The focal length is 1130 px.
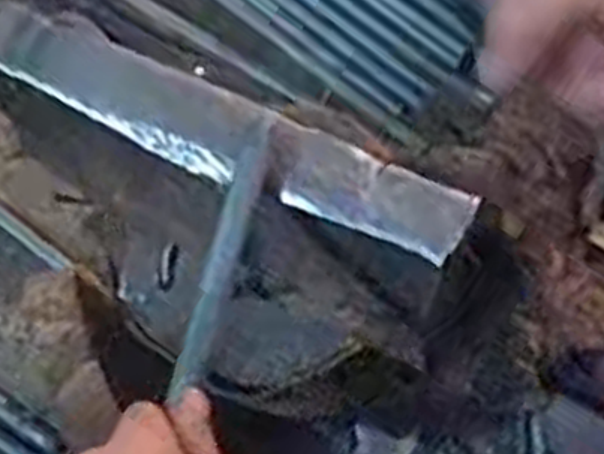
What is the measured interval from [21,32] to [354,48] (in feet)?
1.33

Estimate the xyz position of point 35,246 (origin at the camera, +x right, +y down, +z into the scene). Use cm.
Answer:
(-21.1, 1.6, 90.7)

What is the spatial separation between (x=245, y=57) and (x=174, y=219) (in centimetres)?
31.4

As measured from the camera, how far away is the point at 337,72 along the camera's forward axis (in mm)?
959

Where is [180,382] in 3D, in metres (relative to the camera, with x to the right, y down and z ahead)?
(-0.055, 0.071, 0.511)

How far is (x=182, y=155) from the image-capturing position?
1.886ft

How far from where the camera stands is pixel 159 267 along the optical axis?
2.370ft

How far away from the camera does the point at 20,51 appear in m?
0.60

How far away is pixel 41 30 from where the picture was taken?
0.60m

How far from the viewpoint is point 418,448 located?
34.11 inches

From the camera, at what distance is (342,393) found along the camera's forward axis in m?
0.87

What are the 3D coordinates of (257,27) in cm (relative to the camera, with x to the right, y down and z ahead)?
(-3.7, -16.4, 97.3)

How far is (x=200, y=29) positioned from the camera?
0.97 meters

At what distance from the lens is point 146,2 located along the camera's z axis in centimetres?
98.4

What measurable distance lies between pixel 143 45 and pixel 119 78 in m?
0.39

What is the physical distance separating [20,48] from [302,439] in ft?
1.31
